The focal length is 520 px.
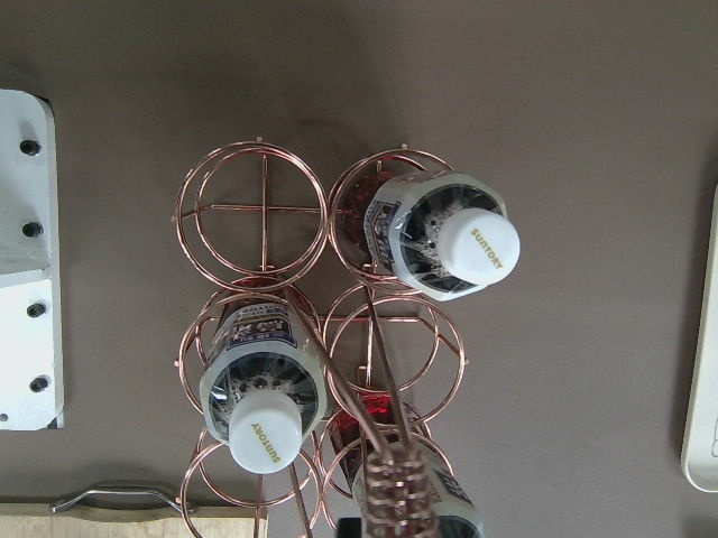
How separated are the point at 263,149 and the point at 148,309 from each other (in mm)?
157

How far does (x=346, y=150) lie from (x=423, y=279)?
180 mm

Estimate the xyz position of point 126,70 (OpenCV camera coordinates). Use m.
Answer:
(-0.173, -0.150, 0.385)

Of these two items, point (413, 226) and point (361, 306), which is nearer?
point (413, 226)

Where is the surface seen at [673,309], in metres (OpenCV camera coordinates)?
(0.276, 0.033, 0.459)

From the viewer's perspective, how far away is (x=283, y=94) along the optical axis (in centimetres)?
39.9

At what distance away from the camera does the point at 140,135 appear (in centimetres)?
39.4

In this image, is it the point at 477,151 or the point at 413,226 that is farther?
the point at 477,151

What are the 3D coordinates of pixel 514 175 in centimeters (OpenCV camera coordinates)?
(12.6, -7.9, 42.5)

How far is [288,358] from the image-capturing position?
0.261 m

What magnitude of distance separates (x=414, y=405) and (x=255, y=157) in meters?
0.246

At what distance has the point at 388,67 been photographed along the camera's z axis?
0.402 m

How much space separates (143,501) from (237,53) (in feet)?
1.220

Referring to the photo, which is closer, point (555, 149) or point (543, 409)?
point (555, 149)

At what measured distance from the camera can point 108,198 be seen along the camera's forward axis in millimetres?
400

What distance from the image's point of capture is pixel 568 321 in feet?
1.481

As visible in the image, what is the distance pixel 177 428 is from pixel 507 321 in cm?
29.2

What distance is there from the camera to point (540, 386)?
459mm

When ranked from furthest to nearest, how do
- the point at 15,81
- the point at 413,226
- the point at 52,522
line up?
the point at 52,522
the point at 15,81
the point at 413,226

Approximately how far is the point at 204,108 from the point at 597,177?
32.0 centimetres

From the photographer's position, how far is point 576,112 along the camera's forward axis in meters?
0.421

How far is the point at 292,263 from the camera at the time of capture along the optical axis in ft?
1.367

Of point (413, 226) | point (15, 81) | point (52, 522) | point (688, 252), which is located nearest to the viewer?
point (413, 226)
